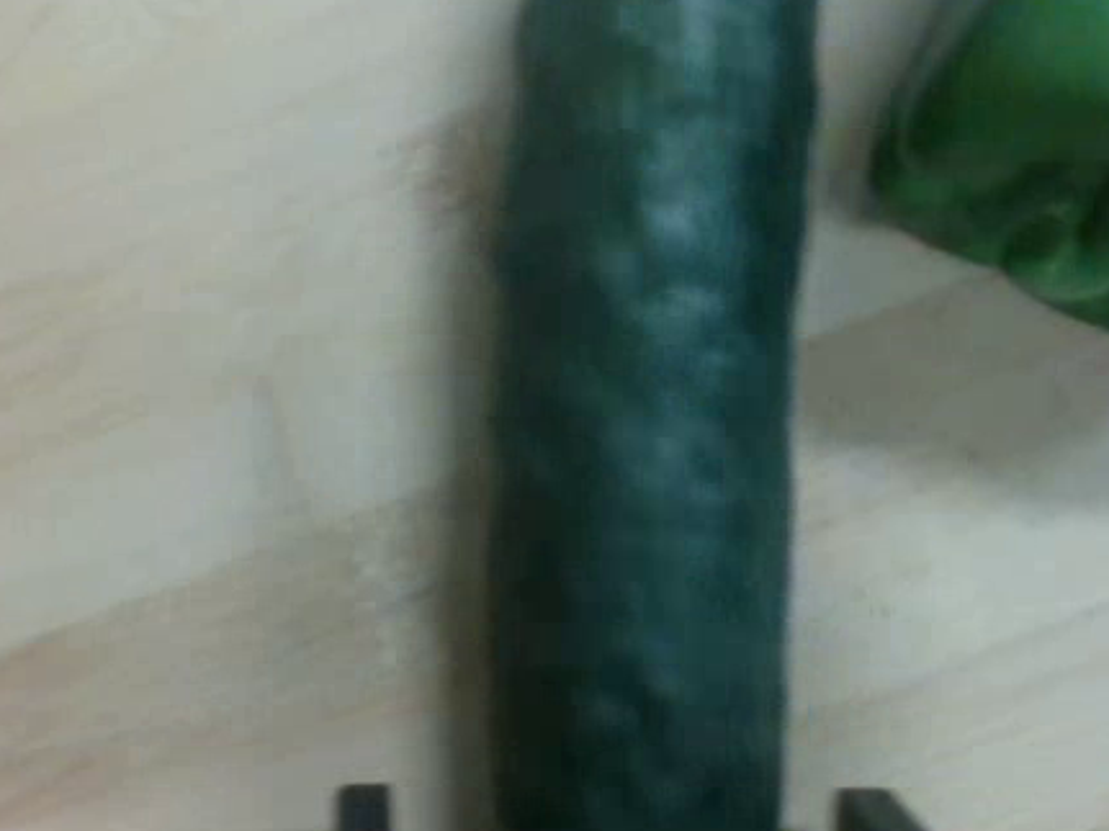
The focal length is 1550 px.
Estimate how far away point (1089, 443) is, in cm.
21.8
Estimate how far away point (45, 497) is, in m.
0.222
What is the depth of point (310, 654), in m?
0.220
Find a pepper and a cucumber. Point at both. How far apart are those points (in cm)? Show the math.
Pepper: pixel (1051, 132), depth ~ 17.3 cm
Cucumber: pixel (652, 479), depth ~ 17.8 cm
Gap in the image plane ~ 5.7 cm
Depth gap = 17.8 - 17.3 = 0.5 cm
Straight-line distance = sqrt(gap in the image plane**2 + depth gap**2) = sqrt(5.7**2 + 0.5**2) = 5.7 cm
